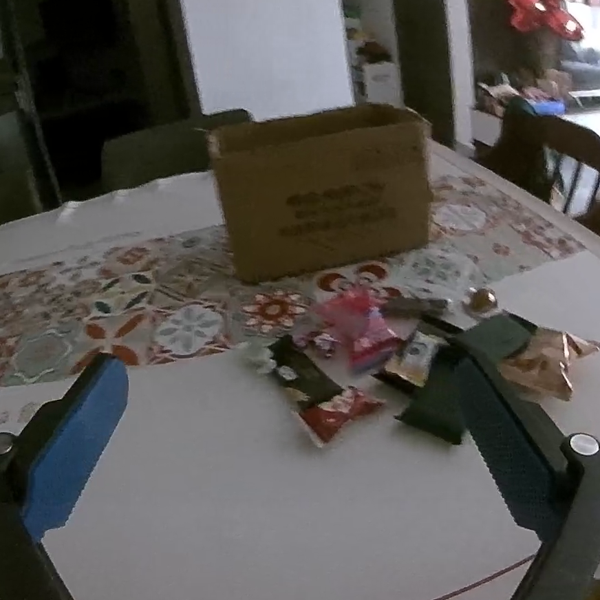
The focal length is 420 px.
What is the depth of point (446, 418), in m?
0.26
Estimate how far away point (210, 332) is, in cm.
40.8
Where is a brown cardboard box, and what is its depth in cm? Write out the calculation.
Location: (327, 189)
Edges: (222, 207), (427, 171)
Span in the image = sqrt((427 - 222)^2 + (207 - 171)^2) = 208 px
Real span: about 22.0 cm
Depth = focal length * real span / span in the image = 420 * 22.0 / 208 = 44.4 cm
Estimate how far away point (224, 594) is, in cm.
18.0
